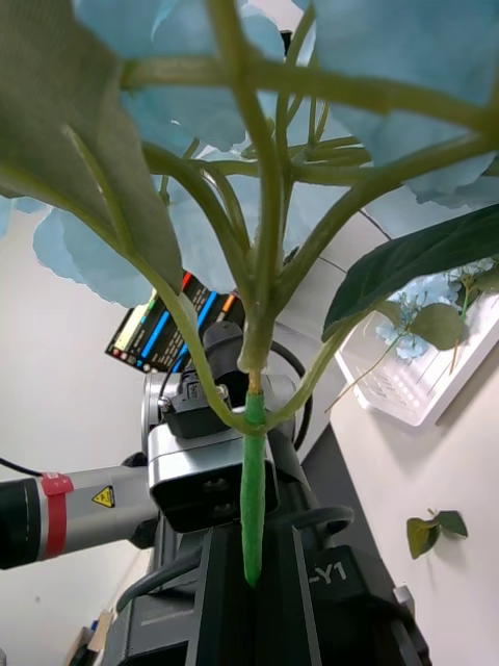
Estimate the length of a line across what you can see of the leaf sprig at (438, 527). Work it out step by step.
Physical span ≈ 7.7 cm
Edges: (408, 541), (461, 518)
Span in pixels = √((461 - 408)² + (541 - 518)²) = 58 px
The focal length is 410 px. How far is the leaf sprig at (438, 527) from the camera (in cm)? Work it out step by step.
Depth = focal length · physical span / span in pixels = 410 · 7.7 / 58 = 54.4 cm
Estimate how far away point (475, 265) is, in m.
0.674
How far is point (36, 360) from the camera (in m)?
2.427
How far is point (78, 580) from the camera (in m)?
3.055
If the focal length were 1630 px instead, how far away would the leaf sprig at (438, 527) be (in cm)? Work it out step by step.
Depth = focal length · physical span / span in pixels = 1630 · 7.7 / 58 = 216.4 cm
